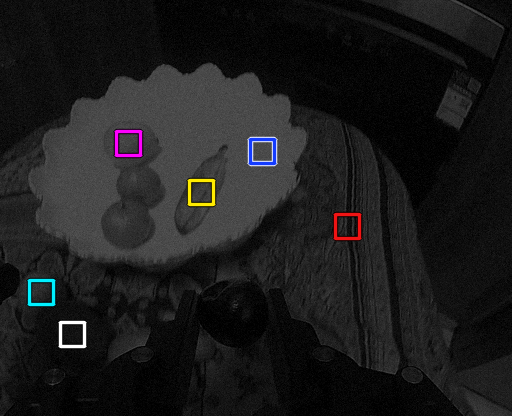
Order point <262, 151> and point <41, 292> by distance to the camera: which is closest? Point <41, 292>
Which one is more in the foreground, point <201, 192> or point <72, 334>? Point <72, 334>
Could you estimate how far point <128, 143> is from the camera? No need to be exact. 29 cm
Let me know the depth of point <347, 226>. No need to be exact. 30 cm
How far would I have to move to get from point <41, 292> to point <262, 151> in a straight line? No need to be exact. 26 cm
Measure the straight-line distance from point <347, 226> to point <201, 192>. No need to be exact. 15 cm
